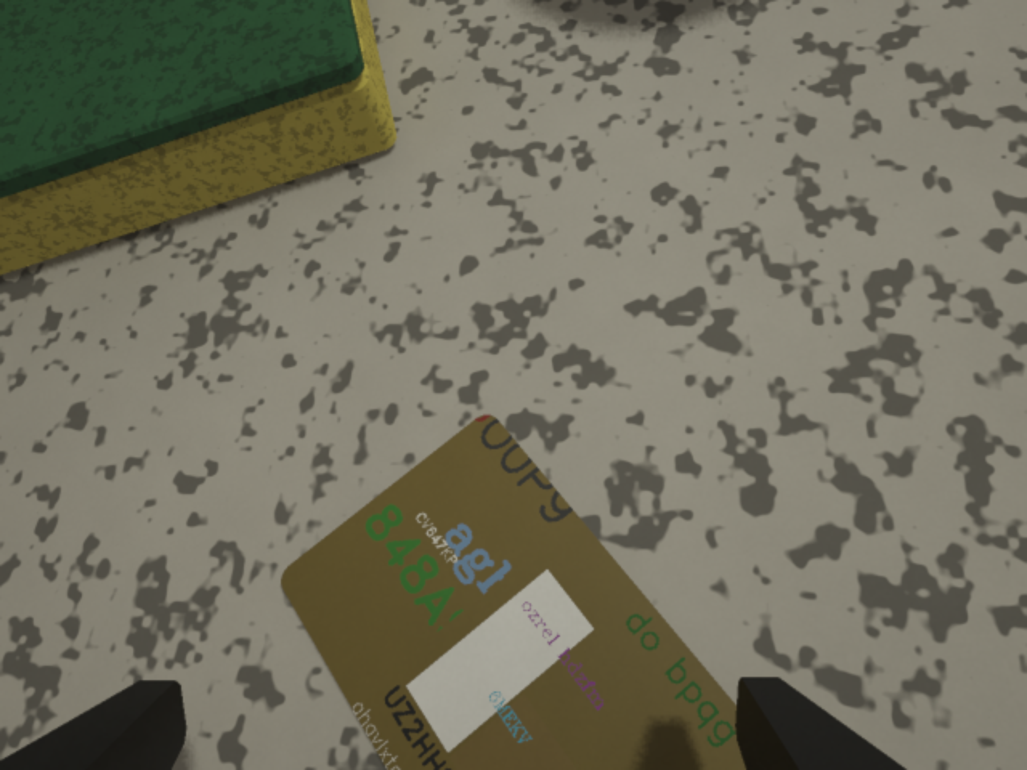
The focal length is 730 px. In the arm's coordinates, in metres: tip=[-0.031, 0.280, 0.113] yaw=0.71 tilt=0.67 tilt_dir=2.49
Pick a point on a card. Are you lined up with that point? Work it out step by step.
Card: pixel (501, 629)
Going straight down, the gripper lands at: (497, 704)
Error right in the picture ≈ 0.000 m
Error up in the picture ≈ 0.013 m
Picture right, in the arm's axes = (cos(yaw), sin(yaw)) = (cos(0.71), sin(0.71)) = (0.758, 0.652)
Picture up, in the arm's axes = (-sin(yaw), cos(yaw)) = (-0.652, 0.758)
Move = error right × picture right + error up × picture up = 0.000 × (0.758, 0.652) + 0.013 × (-0.652, 0.758) = (-0.008, 0.010) m
New position = tip + move = (-0.031, 0.280) + (-0.008, 0.010) = (-0.039, 0.290) m
Length of the move = √((-0.008)² + 0.010²) = 0.013 m
Lined up (within 0.02 m)? 0.013 < 0.02, so yes
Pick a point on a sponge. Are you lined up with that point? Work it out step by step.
Sponge: pixel (172, 109)
Going straight down, the gripper lands at: (497, 704)
Error right in the picture ≈ -0.069 m
Error up in the picture ≈ 0.121 m
Picture right, in the arm's axes = (cos(yaw), sin(yaw)) = (cos(0.71), sin(0.71)) = (0.758, 0.652)
Picture up, in the arm's axes = (-sin(yaw), cos(yaw)) = (-0.652, 0.758)
Move = error right × picture right + error up × picture up = -0.069 × (0.758, 0.652) + 0.121 × (-0.652, 0.758) = (-0.131, 0.047) m
New position = tip + move = (-0.031, 0.280) + (-0.131, 0.047) = (-0.162, 0.327) m
Length of the move = √((-0.131)² + 0.047²) = 0.139 m
Lined up (within 0.02 m)? 0.139 ≥ 0.02, so no
